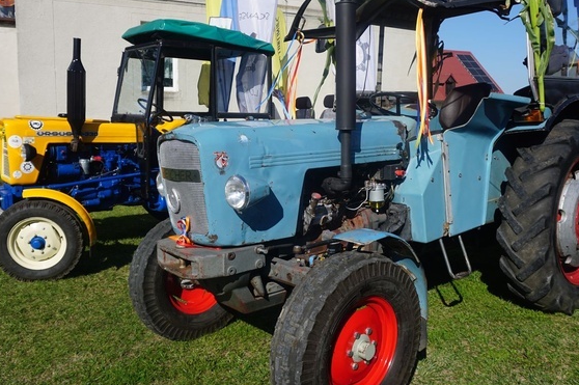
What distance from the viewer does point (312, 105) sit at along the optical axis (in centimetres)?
398

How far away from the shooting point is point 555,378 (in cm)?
275

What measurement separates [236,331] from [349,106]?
65.6 inches

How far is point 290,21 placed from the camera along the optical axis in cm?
1202

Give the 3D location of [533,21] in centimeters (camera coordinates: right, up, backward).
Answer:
(146, 102, -318)

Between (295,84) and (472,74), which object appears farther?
(472,74)

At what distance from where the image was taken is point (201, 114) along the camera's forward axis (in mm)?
5594

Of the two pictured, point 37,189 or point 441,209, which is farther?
point 37,189

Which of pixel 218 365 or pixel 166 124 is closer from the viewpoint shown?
pixel 218 365

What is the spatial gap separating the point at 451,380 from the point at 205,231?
144cm

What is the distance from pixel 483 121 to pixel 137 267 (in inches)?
85.6

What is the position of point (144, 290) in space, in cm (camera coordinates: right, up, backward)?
(-81, -54, -311)

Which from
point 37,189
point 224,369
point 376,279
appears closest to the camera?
point 376,279

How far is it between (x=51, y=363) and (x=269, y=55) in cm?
388

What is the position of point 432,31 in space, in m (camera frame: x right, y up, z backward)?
(0.94, 1.06, -3.54)

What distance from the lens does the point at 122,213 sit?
707cm

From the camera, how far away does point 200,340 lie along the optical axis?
10.8 feet

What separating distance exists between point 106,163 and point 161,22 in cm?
146

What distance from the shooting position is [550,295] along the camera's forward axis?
10.5ft

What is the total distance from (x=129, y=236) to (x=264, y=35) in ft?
11.9

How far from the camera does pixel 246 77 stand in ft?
19.2

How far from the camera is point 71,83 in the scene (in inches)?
175

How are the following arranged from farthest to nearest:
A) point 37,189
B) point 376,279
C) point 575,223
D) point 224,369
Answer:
point 37,189, point 575,223, point 224,369, point 376,279
